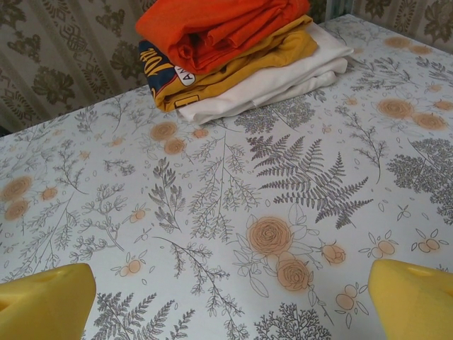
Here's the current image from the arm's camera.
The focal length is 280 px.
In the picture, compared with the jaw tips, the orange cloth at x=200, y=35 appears higher.
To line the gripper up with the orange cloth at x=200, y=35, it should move 0.033m left and 0.079m up.
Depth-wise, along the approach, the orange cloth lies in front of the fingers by 0.305m.
